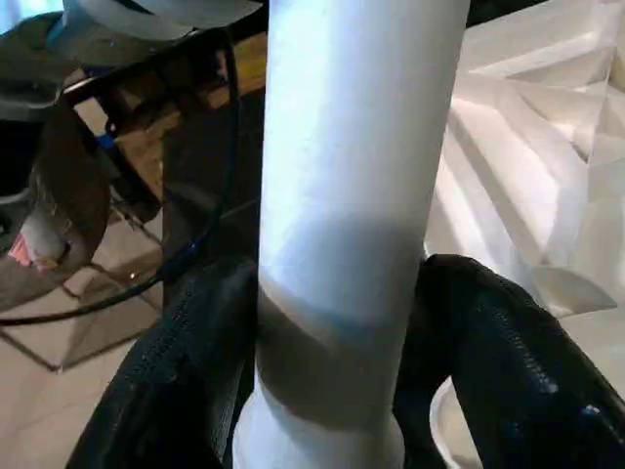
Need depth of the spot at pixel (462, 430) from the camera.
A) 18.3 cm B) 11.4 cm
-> A) 18.3 cm
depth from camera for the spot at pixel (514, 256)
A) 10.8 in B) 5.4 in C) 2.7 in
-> A) 10.8 in
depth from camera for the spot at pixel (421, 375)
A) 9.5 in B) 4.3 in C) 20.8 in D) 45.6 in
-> A) 9.5 in
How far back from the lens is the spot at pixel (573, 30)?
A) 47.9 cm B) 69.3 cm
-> A) 47.9 cm
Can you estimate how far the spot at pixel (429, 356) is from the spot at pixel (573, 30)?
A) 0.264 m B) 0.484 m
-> B) 0.484 m
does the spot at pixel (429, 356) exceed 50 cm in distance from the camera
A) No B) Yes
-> A) No
